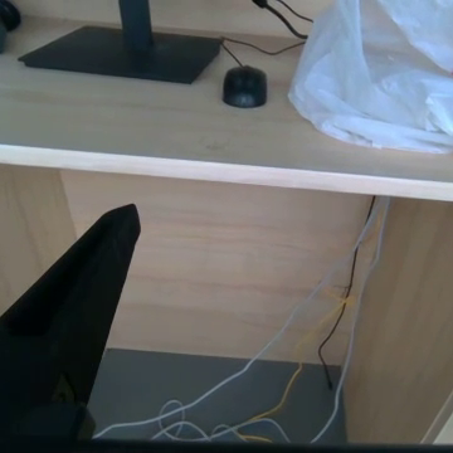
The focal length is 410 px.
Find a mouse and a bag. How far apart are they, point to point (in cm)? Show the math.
Mouse: pixel (242, 92), depth: about 43.4 cm
Bag: pixel (407, 83), depth: about 33.3 cm
Gap across the image: about 14.5 cm
Depth gap = 43.4 - 33.3 = 10.1 cm
Straight-line distance = sqrt(gap across the image^2 + depth gap^2) = sqrt(14.5^2 + 10.1^2) = 17.7 cm
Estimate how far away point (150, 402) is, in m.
1.079
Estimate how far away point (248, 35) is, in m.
0.664
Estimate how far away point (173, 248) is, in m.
0.964
